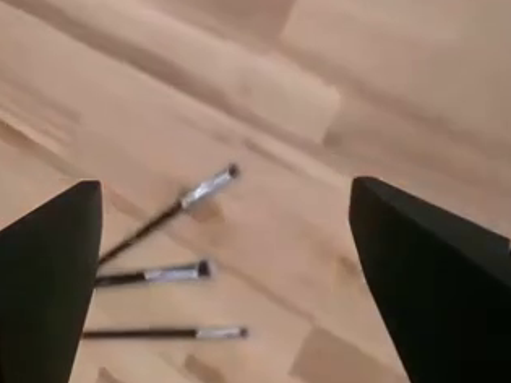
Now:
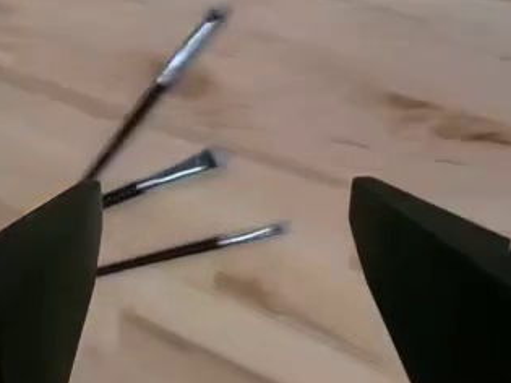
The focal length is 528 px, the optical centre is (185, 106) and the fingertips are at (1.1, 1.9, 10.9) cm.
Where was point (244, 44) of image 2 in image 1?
[249, 195]
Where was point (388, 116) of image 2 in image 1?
[337, 271]
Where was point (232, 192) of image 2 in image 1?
[217, 298]
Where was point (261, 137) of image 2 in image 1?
[247, 263]
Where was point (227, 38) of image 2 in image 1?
[238, 187]
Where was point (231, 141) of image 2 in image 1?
[224, 259]
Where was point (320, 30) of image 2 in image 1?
[304, 200]
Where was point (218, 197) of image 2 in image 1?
[204, 299]
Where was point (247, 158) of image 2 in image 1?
[234, 275]
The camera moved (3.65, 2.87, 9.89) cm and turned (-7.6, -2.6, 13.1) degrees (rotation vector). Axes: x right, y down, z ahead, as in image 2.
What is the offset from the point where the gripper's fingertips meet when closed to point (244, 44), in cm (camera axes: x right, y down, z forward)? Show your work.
Match in image 1: (249, 195)
Lens distortion: small
Corrected for the turn = (249, 195) rotated by (7.6, 2.6, -13.1) degrees = (283, 106)
Shift in y = 106 - 44 = 62 px
Pixels from centre = 106 - 106 = 0 px
Depth = (focal length * move down - pixels from centre * move ahead) / shift = (528 * 2.87 - 0 * 9.89) / 62 = (1515.36 - 0) / 62 = 1515.36 / 62 = 24.4 cm
Right of the camera = (x - centre x) * depth / focal length = (244 - 185) * 24.4 / 528 = 2.7 cm
Down from the camera = (y - centre y) * depth / focal length = (44 - 106) * 24.4 / 528 = -2.9 cm
From the fingertips = (right, down, depth) - fingertips = (2.7, -2.9, 24.4) - (1.1, 1.9, 10.9) = (1.6, -4.8, 13.5) cm
If I closed now, would that point be between the fingertips? no
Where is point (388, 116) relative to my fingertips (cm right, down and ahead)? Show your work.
Match in image 1: (337, 271)
Lens distortion: too large to triangulate
Estimated depth ~ 22.7 cm
Right of the camera = (x - centre x) * depth / focal length = (388 - 185) * 22.7 / 528 = 8.7 cm
Down from the camera = (y - centre y) * depth / focal length = (116 - 106) * 22.7 / 528 = 0.4 cm
From the fingertips = (right, down, depth) - fingertips = (8.7, 0.4, 22.7) - (1.1, 1.9, 10.9) = (7.6, -1.5, 11.8) cm
If I closed now, would that point be between the fingertips? no
